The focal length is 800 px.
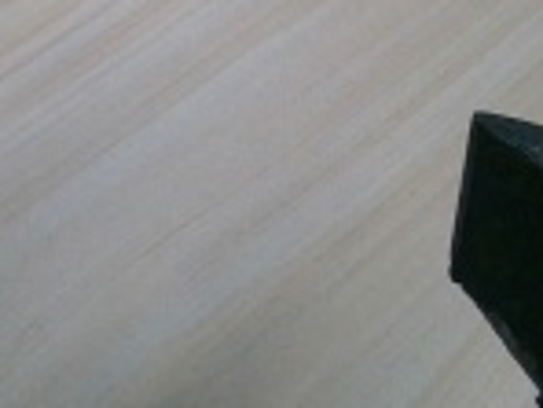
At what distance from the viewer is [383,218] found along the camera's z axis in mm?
190

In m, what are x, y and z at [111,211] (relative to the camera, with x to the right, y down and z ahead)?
(-0.035, 0.002, 0.174)

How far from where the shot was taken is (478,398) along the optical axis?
6.86 inches

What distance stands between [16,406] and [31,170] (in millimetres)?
52

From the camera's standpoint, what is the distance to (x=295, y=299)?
17.5 centimetres

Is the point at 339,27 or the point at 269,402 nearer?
the point at 269,402

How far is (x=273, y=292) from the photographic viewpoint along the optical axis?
17.4cm

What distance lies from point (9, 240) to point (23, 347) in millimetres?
23

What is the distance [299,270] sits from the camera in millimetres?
179

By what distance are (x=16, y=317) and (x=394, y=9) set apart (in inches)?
5.23

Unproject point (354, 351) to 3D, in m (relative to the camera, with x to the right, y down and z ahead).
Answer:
(0.016, 0.030, 0.173)

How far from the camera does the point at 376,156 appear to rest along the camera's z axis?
0.199m

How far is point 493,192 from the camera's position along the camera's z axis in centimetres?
10.2

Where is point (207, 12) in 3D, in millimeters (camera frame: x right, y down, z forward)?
(-17, -51, 209)

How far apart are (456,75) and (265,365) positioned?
97mm

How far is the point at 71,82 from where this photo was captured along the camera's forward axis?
0.617ft

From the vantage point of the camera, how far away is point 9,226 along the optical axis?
0.546 feet

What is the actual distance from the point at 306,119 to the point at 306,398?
0.068 m

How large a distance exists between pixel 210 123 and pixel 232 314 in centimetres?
4.8

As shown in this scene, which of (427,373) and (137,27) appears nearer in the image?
(427,373)
